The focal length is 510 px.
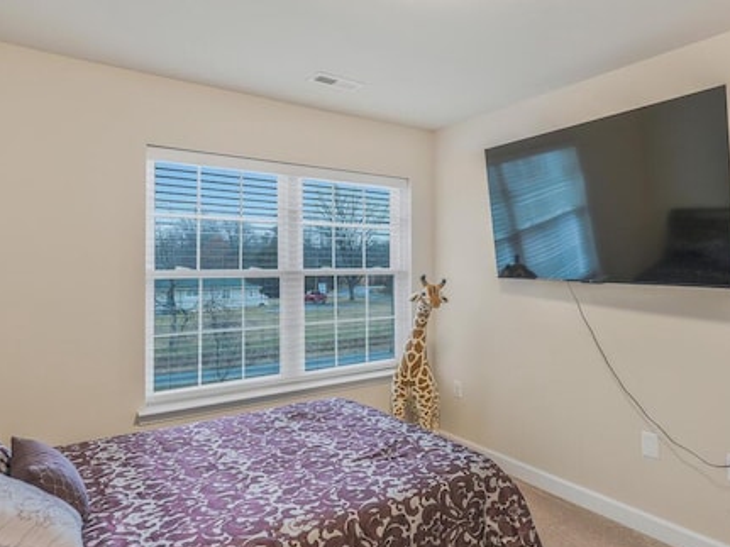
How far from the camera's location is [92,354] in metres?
2.85

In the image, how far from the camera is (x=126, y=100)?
2890 millimetres

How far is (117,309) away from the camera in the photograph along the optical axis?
2911mm

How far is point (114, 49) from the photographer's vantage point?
2.63m

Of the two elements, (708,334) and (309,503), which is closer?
(309,503)

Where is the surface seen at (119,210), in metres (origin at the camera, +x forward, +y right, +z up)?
(2.90, -1.29, 0.34)

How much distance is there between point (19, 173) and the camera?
267cm

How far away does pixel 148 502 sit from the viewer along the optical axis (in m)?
1.88

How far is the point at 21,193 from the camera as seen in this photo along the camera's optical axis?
268 cm

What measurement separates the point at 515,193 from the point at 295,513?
6.93 ft

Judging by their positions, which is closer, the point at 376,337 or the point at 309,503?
the point at 309,503

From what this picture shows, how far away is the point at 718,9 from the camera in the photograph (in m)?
1.94

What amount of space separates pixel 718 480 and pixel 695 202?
129cm

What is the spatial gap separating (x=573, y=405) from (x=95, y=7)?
3.04 m

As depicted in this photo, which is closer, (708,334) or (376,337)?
(708,334)

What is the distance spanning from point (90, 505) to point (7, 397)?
111 cm

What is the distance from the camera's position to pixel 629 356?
2.56 metres

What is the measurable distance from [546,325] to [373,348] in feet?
4.46

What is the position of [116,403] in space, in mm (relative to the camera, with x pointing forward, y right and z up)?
(2907, -1305, -693)

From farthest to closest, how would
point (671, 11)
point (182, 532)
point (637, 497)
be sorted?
point (637, 497) → point (671, 11) → point (182, 532)

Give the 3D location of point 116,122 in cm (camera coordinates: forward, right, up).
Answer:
(287, -130, 80)

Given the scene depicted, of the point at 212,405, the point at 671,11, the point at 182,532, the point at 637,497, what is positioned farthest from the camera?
the point at 212,405

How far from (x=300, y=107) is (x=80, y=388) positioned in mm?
2064
